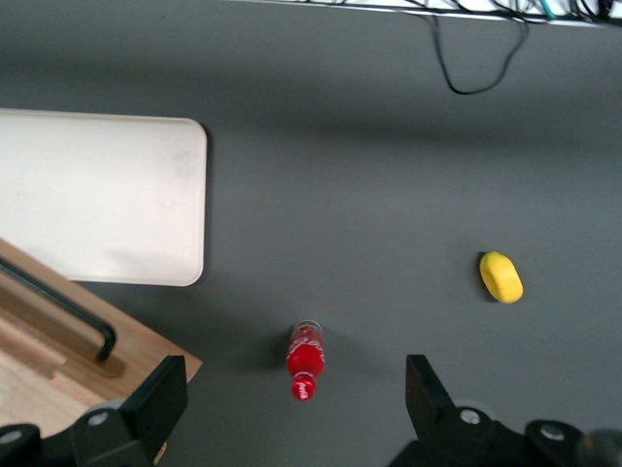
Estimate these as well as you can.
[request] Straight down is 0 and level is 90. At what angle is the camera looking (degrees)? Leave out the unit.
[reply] 5
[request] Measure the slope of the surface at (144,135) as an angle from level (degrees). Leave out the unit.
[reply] 1
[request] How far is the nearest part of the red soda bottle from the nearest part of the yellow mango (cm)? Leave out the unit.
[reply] 27
